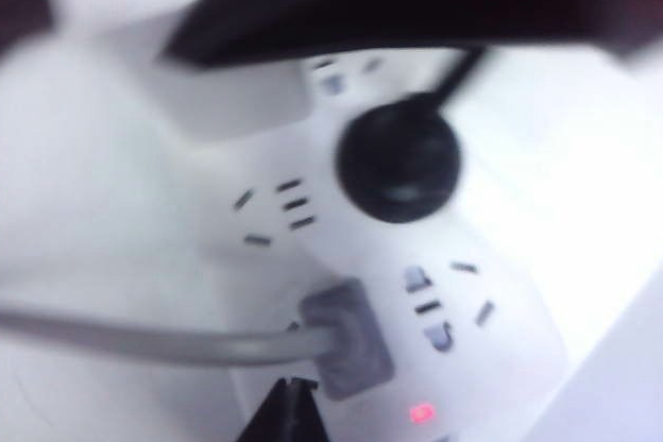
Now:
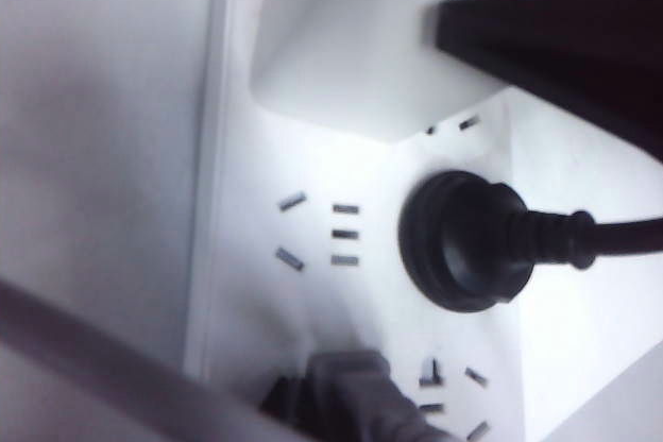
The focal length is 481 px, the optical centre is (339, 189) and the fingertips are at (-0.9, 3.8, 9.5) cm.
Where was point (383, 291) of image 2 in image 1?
[344, 232]
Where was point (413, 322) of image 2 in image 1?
[382, 244]
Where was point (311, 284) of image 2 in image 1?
[281, 250]
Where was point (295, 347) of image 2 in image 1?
[285, 298]
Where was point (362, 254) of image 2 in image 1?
[315, 212]
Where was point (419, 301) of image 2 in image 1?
[380, 227]
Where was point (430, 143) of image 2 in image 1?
[341, 100]
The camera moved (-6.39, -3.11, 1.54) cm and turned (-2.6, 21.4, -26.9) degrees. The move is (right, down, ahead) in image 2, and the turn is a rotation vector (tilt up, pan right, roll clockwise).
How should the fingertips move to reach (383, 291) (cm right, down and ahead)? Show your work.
Same point in image 1: (344, 232)
Lens distortion: small
Corrected for the turn = (344, 232) rotated by (2.6, -21.4, 26.9) degrees = (147, 167)
Parallax in x = 147 − 383 = -236 px
Pixels from centre = 147 − 339 = -192 px
Depth = (focal length × move right − pixels from centre × move ahead) ÷ parallax = (481 × (-6.39) − (-192) × 1.54) ÷ (-236) = (-3073.59 − (-295.68)) ÷ (-236) = -2777.91 ÷ (-236) = 11.8 cm
Right of the camera = (x − centre x) × depth ÷ focal length = (383 − 339) × 11.8 ÷ 481 = 1.1 cm
Down from the camera = (y − centre y) × depth ÷ focal length = (291 − 189) × 11.8 ÷ 481 = 2.5 cm
Offset = (right, down, depth) − fingertips = (1.1, 2.5, 11.8) − (-0.9, 3.8, 9.5) = (2.0, -1.3, 2.3) cm
Between the fingers? no
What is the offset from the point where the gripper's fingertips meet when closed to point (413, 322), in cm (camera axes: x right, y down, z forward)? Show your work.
Same point in image 1: (382, 244)
Lens distortion: small
Corrected for the turn = (382, 244) rotated by (2.6, -21.4, 26.9) degrees = (179, 196)
Parallax in x = 179 − 413 = -234 px
Pixels from centre = 179 − 339 = -160 px
Depth = (focal length × move right − pixels from centre × move ahead) ÷ parallax = (481 × (-6.39) − (-160) × 1.54) ÷ (-234) = (-3073.59 − (-246.4)) ÷ (-234) = -2827.19 ÷ (-234) = 12.1 cm
Right of the camera = (x − centre x) × depth ÷ focal length = (413 − 339) × 12.1 ÷ 481 = 1.9 cm
Down from the camera = (y − centre y) × depth ÷ focal length = (322 − 189) × 12.1 ÷ 481 = 3.3 cm
Offset = (right, down, depth) − fingertips = (1.9, 3.3, 12.1) − (-0.9, 3.8, 9.5) = (2.8, -0.5, 2.6) cm
Between the fingers? no
